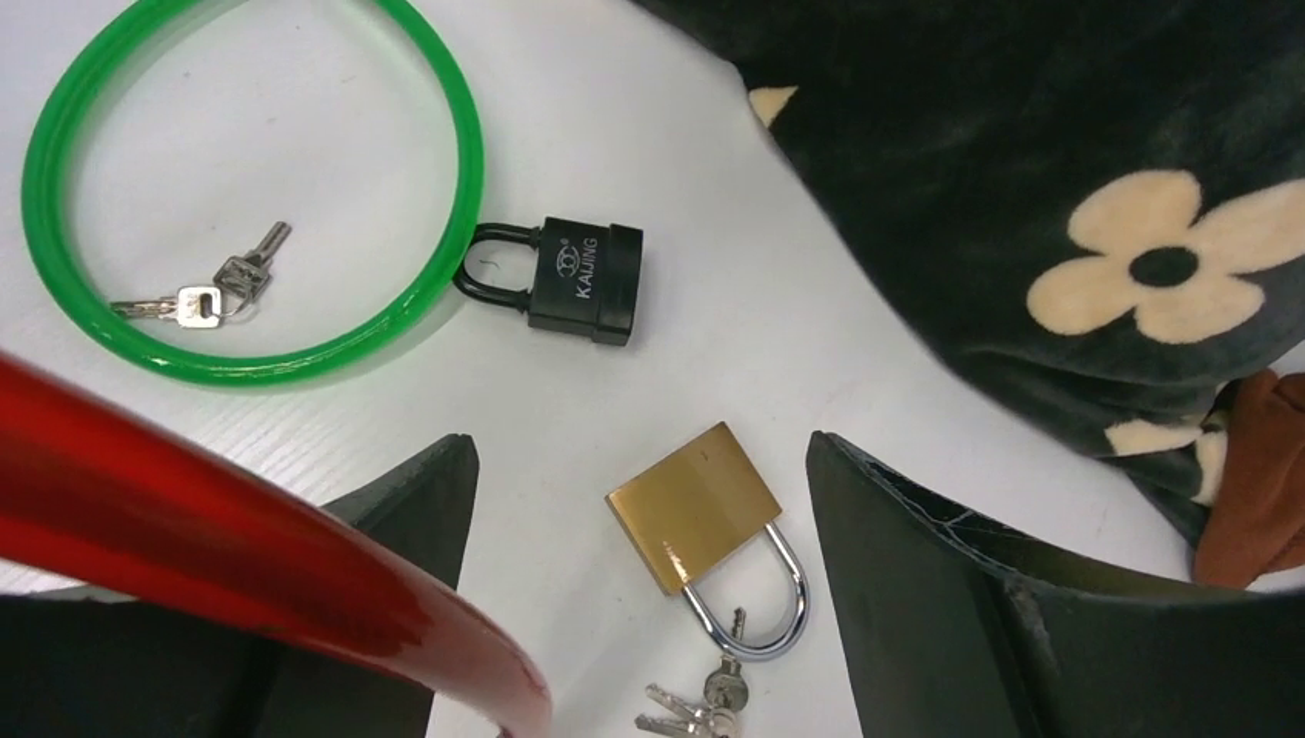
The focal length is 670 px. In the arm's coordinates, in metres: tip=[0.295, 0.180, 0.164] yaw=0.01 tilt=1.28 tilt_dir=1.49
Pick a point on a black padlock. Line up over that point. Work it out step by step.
Black padlock: pixel (582, 295)
Where the gripper would land: (549, 536)
Offset right in the image ≈ 0.006 m
Offset up in the image ≈ 0.102 m
Image right, in the arm's axes = (cos(yaw), sin(yaw)) = (cos(0.01), sin(0.01)) = (1.000, 0.010)
Image up, in the arm's axes = (-sin(yaw), cos(yaw)) = (-0.010, 1.000)
Move = offset right × image right + offset up × image up = 0.006 × (1.000, 0.010) + 0.102 × (-0.010, 1.000) = (0.005, 0.102) m
New position = tip + move = (0.295, 0.180) + (0.005, 0.102) = (0.300, 0.282) m
Length of the move = √(0.005² + 0.102²) = 0.102 m
Lined up before moving (within 0.02 m)? 0.102 ≥ 0.02, so no
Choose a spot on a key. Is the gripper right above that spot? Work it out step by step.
Key: pixel (242, 277)
Where the gripper would land: (549, 536)
Offset right in the image ≈ -0.139 m
Offset up in the image ≈ 0.103 m
Image right, in the arm's axes = (cos(yaw), sin(yaw)) = (cos(0.01), sin(0.01)) = (1.000, 0.010)
Image up, in the arm's axes = (-sin(yaw), cos(yaw)) = (-0.010, 1.000)
Move = offset right × image right + offset up × image up = -0.139 × (1.000, 0.010) + 0.103 × (-0.010, 1.000) = (-0.140, 0.102) m
New position = tip + move = (0.295, 0.180) + (-0.140, 0.102) = (0.155, 0.282) m
Length of the move = √((-0.140)² + 0.102²) = 0.173 m
Lined up (within 0.02 m)? 0.173 ≥ 0.02, so no
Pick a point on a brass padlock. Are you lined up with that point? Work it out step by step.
Brass padlock: pixel (694, 506)
Where the gripper would land: (549, 536)
Offset right in the image ≈ 0.061 m
Offset up in the image ≈ 0.012 m
Image right, in the arm's axes = (cos(yaw), sin(yaw)) = (cos(0.01), sin(0.01)) = (1.000, 0.010)
Image up, in the arm's axes = (-sin(yaw), cos(yaw)) = (-0.010, 1.000)
Move = offset right × image right + offset up × image up = 0.061 × (1.000, 0.010) + 0.012 × (-0.010, 1.000) = (0.061, 0.013) m
New position = tip + move = (0.295, 0.180) + (0.061, 0.013) = (0.356, 0.193) m
Length of the move = √(0.061² + 0.013²) = 0.062 m
Lined up (within 0.02 m)? 0.062 ≥ 0.02, so no
